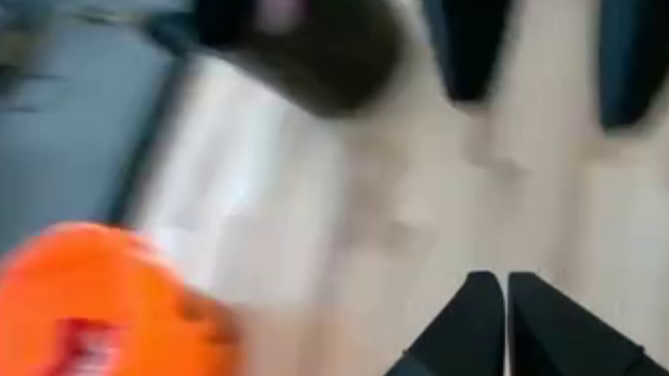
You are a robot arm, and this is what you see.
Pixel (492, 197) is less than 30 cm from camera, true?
No.
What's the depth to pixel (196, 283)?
53.1 cm.
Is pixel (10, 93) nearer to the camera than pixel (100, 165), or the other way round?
Pixel (100, 165).
